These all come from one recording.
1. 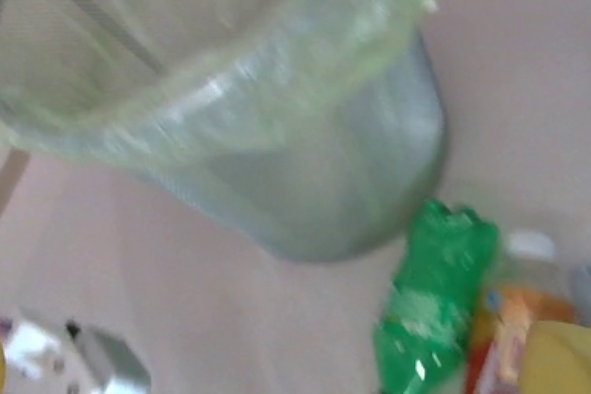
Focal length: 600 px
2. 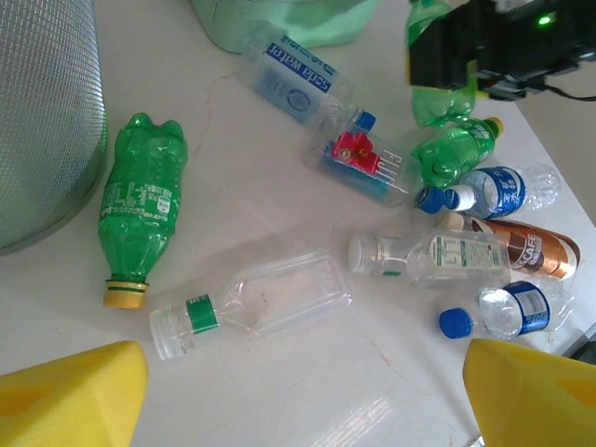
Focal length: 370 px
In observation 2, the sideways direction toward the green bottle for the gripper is left.
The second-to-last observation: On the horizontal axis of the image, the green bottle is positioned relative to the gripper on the right.
